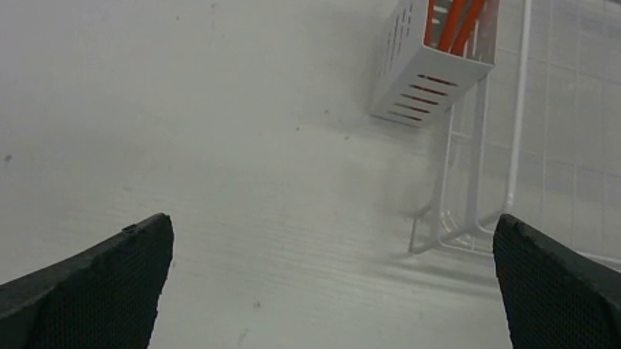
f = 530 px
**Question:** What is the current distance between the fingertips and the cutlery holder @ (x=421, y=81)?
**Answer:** 22.6 centimetres

